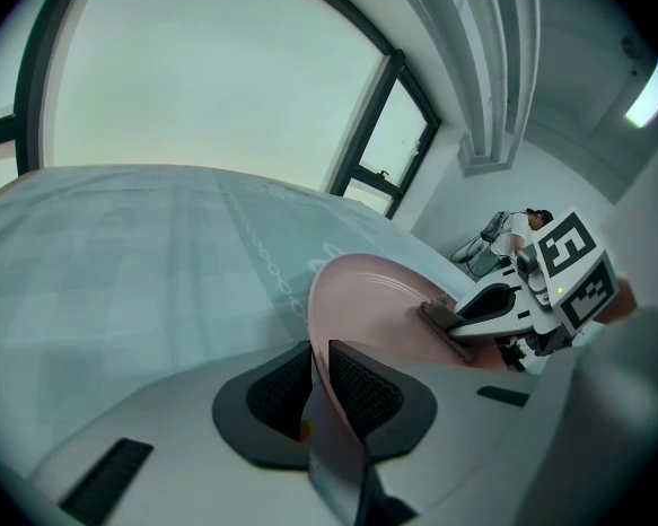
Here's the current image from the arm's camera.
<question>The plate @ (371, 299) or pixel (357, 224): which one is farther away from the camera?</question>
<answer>Pixel (357, 224)</answer>
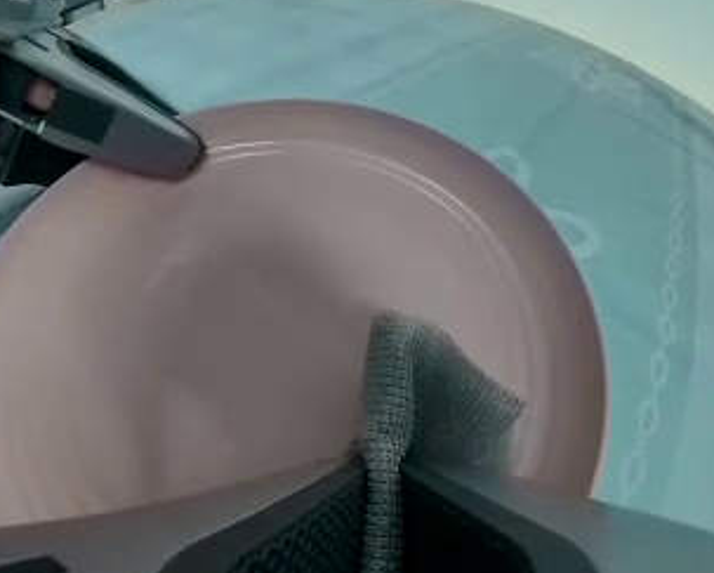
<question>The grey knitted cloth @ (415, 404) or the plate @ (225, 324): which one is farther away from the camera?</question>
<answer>The plate</answer>
